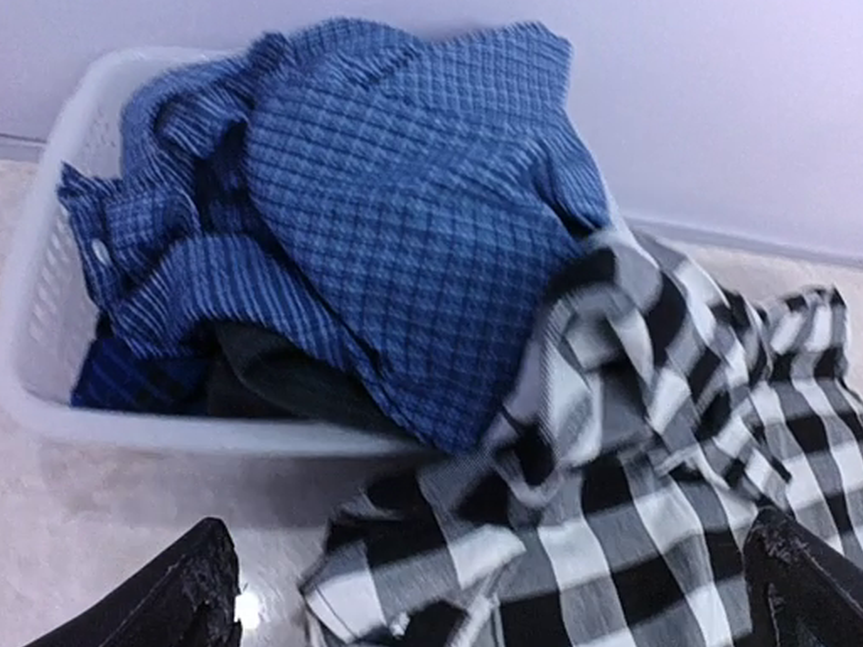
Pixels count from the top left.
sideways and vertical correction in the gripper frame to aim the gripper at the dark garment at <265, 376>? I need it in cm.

Shift 8.1 cm to the left and 4.3 cm down.

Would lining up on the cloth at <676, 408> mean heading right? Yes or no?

yes

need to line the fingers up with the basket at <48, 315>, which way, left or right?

I'd say left.

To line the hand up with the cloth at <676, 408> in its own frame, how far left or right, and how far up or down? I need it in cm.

The in-plane displacement from the gripper axis to the cloth at <676, 408> amounts to 9.8 cm to the right and 10.6 cm down.

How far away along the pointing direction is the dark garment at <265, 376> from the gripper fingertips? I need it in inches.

About 4.2 in, forward only.

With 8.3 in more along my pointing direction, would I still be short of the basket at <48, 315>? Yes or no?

no

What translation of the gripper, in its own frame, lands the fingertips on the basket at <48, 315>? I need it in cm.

Using the gripper's own axes, the move from the fingertips to the basket at <48, 315> is 19.8 cm to the left, 3.3 cm down and 12.5 cm forward.

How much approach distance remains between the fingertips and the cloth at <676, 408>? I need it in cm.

Still 15.9 cm.

